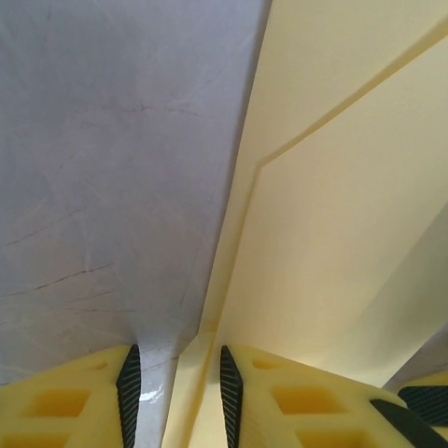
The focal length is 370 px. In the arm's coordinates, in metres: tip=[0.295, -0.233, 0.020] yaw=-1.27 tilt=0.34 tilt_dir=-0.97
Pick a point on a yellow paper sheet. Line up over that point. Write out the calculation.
Yellow paper sheet: pixel (328, 51)
Where the gripper would land: (174, 354)
Gap right in the image ≈ 0.033 m
Gap up in the image ≈ 0.073 m
Image right, in the arm's axes = (cos(yaw), sin(yaw)) = (cos(-1.27), sin(-1.27)) = (0.296, -0.955)
Image up, in the arm's axes = (-sin(yaw), cos(yaw)) = (0.955, 0.296)
Move = gap right · image right + gap up · image up = 0.033 · (0.296, -0.955) + 0.073 · (0.955, 0.296) = (0.079, -0.010) m
Goal = tip + move = (0.295, -0.233) + (0.079, -0.010) = (0.374, -0.243) m
Distance to move = √(0.079² + (-0.010)²) = 0.080 m
Lined up before the move (within 0.02 m)? 0.080 ≥ 0.02, so no
